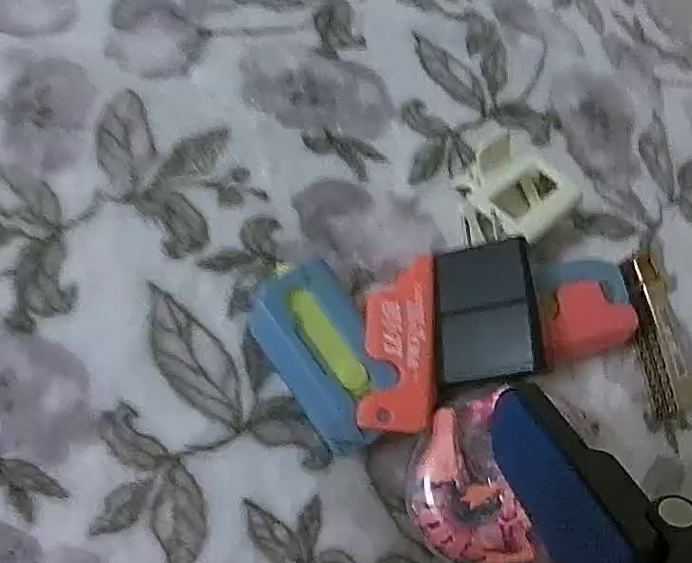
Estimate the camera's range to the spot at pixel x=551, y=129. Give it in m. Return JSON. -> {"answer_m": 0.297}
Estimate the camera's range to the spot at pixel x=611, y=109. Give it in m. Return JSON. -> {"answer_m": 0.313}
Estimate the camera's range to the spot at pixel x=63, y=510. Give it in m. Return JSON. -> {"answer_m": 0.179}
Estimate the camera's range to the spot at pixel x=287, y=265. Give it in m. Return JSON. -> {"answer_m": 0.233}
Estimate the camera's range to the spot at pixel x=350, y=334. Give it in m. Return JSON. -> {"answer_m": 0.212}
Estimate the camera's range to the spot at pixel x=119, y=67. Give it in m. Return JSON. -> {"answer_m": 0.243}
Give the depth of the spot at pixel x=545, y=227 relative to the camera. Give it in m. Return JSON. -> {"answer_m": 0.237}
